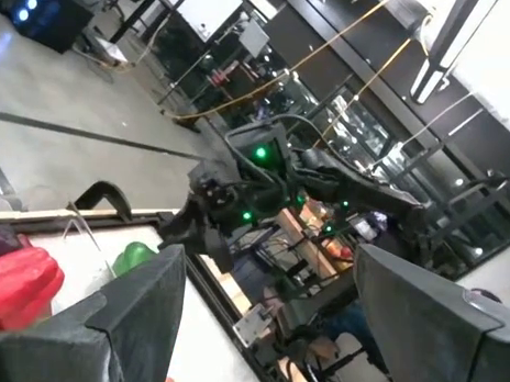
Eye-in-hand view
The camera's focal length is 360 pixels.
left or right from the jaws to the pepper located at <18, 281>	Left.
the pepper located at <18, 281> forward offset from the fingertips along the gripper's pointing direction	0.199m.
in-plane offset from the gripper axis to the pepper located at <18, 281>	Left by 0.225m, down by 0.136m.
